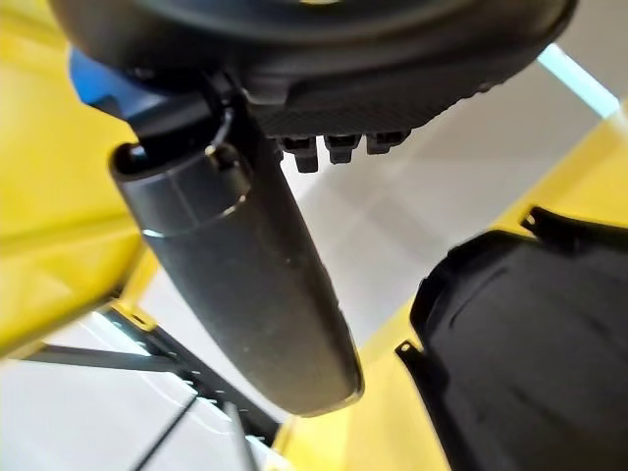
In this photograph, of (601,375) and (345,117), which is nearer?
(345,117)

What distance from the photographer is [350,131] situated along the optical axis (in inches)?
2.60

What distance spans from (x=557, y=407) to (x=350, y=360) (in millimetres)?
120

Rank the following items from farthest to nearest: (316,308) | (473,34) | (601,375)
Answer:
(601,375) > (316,308) > (473,34)

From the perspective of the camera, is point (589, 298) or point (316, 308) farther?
point (589, 298)

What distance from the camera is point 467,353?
0.567 feet

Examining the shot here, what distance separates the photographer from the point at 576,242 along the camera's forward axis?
7.68 inches

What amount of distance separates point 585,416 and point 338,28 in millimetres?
171

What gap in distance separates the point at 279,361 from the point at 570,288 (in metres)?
0.191

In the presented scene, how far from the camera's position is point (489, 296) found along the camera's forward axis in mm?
200

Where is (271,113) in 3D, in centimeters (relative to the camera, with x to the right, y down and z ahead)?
(-0.8, -2.4, 5.5)

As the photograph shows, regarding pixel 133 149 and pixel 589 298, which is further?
pixel 589 298

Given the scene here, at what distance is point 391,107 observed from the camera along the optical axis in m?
0.057

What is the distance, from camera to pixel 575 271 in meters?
0.181

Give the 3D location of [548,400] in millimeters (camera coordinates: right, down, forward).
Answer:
(109, 73, 135)

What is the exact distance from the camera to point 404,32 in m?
0.041

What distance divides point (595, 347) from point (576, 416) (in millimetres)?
37

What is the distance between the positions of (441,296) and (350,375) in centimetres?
17.1

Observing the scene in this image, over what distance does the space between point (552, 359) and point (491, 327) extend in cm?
3.6

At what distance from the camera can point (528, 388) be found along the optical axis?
0.140 meters

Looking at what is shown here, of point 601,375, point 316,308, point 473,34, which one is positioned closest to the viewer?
point 473,34

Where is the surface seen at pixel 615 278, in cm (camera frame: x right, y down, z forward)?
(16.5, 1.9, 15.9)

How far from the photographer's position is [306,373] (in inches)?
2.94
